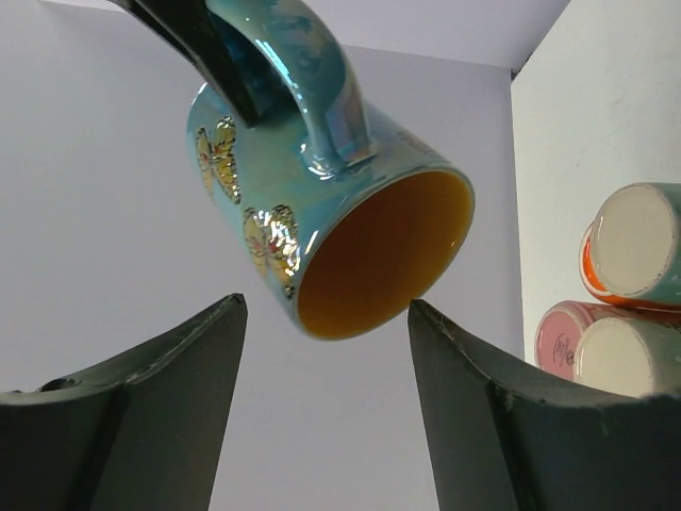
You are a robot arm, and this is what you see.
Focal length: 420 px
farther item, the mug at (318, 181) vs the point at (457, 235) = The point at (457, 235)
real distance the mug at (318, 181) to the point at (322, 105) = 0.024 metres
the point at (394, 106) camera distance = 0.787 metres
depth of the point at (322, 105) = 0.115 metres
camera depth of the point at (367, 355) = 0.654 metres
